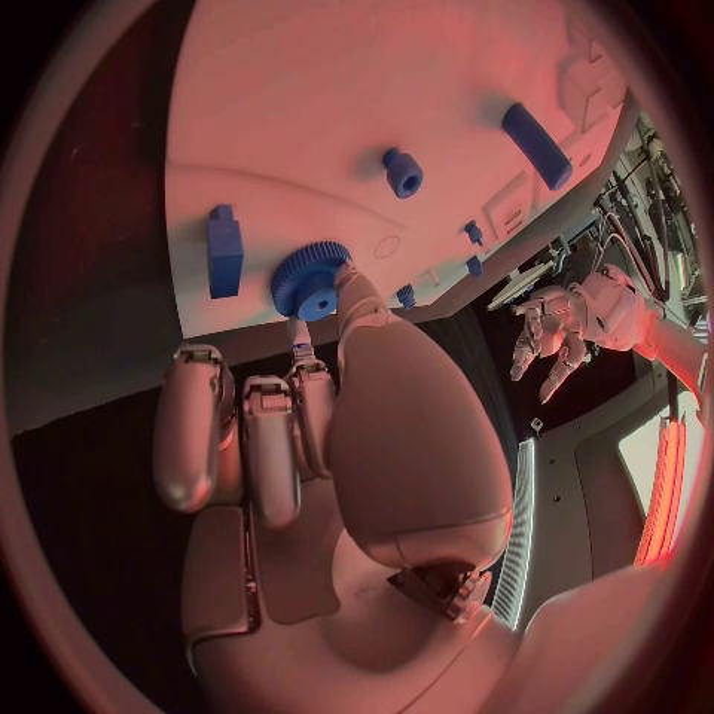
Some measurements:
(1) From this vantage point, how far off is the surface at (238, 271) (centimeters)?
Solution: 6.4 cm
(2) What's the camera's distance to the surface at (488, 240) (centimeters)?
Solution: 21.3 cm
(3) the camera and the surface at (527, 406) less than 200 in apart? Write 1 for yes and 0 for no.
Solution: 1
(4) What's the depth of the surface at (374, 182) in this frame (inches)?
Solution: 3.4 in
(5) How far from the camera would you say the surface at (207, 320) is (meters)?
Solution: 0.117 m
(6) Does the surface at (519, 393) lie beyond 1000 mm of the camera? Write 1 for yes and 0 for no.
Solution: 1
